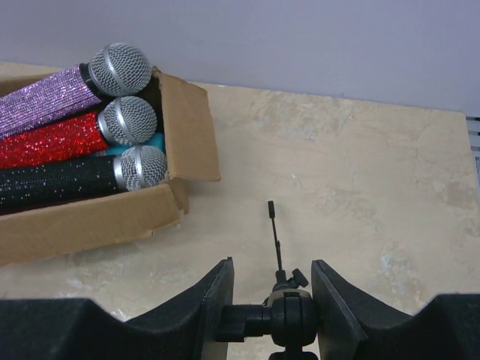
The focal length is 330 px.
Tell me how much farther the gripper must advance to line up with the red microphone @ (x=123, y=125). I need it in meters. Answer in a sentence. The forward offset of the red microphone @ (x=123, y=125) from the gripper's fingertips along the tool axis is 0.187m.
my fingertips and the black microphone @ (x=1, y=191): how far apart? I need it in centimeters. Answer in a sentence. The straight-line distance between the gripper tips and the black microphone @ (x=1, y=191) is 29.0cm.
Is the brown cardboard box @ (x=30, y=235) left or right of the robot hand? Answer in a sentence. To line up with the brown cardboard box @ (x=30, y=235), the gripper must shift left.
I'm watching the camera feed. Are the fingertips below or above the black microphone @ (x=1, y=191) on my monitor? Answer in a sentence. The fingertips appear below the black microphone @ (x=1, y=191) in the picture.
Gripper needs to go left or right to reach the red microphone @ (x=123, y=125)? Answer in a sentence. With the gripper as reference, the red microphone @ (x=123, y=125) sits to the left.
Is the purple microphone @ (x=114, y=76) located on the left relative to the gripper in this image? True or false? True
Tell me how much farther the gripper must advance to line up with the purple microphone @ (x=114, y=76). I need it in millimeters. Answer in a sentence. Moving straight along its axis, the tool tip reaches the level of the purple microphone @ (x=114, y=76) after 214mm.
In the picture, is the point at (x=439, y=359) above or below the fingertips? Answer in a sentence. In the picture, the point at (x=439, y=359) is below the fingertips.
